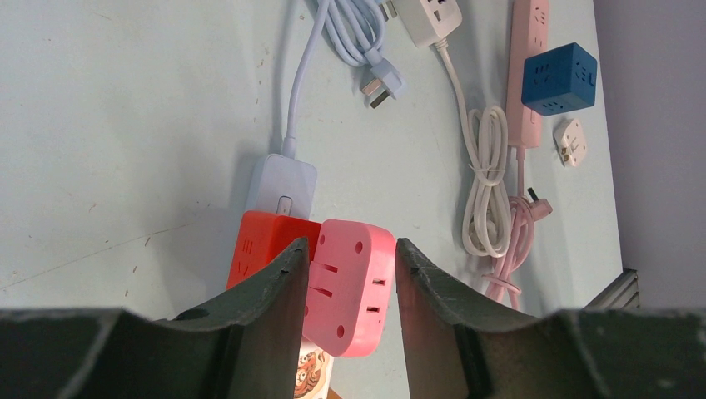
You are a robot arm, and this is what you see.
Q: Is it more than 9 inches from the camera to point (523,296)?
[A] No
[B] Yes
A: B
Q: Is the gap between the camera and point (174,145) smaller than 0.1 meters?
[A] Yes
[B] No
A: B
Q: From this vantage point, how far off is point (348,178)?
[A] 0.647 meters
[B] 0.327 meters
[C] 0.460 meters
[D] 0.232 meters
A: B
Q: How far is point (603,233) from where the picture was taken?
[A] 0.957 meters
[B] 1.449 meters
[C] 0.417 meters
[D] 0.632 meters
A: D
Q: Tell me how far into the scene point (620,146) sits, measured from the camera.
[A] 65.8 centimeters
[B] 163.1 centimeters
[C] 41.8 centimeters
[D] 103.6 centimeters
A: A
